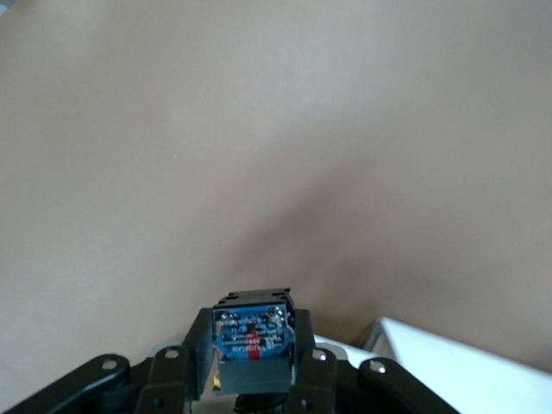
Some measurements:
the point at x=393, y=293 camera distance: 0.427 meters
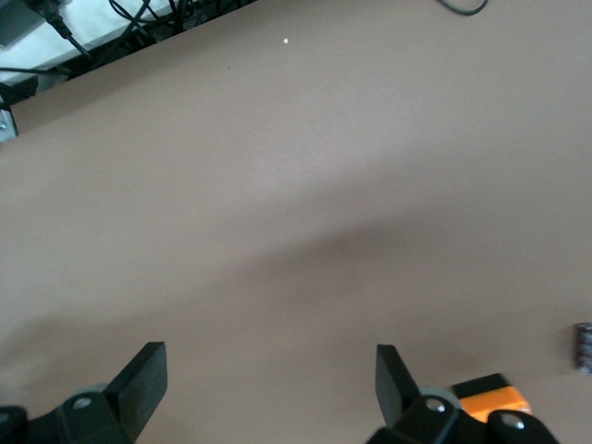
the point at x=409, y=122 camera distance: 0.454 meters
